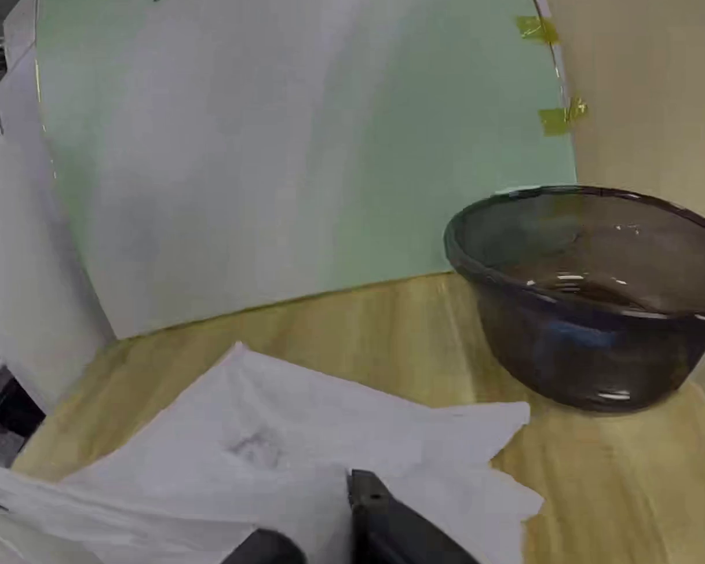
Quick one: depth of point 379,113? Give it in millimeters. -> around 525 mm
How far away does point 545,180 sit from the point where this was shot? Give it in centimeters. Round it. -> around 52 cm
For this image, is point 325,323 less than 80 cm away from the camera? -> yes
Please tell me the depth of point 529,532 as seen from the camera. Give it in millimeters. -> around 183 mm
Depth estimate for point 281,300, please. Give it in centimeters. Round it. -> around 67 cm
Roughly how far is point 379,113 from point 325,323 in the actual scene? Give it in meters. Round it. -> around 0.38 m
